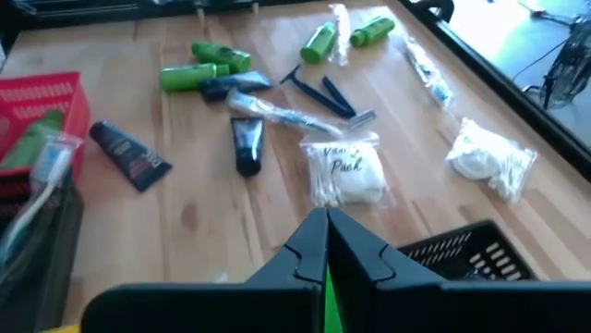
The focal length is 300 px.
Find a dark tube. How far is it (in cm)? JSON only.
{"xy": [247, 145], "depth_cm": 35.2}
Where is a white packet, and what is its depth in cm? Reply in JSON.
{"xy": [343, 171], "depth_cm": 33.5}
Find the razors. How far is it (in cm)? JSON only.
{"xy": [317, 93], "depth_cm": 43.8}
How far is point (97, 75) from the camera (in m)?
0.451
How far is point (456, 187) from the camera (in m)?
0.358
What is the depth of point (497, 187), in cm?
34.5
